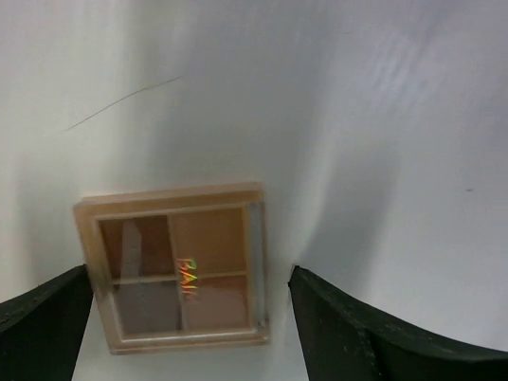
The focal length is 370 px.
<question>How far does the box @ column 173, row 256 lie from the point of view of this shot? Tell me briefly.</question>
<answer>Somewhere near 14.4 centimetres.</answer>
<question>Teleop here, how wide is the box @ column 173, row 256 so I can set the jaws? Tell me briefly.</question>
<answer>I'd say 6.9 centimetres.</answer>
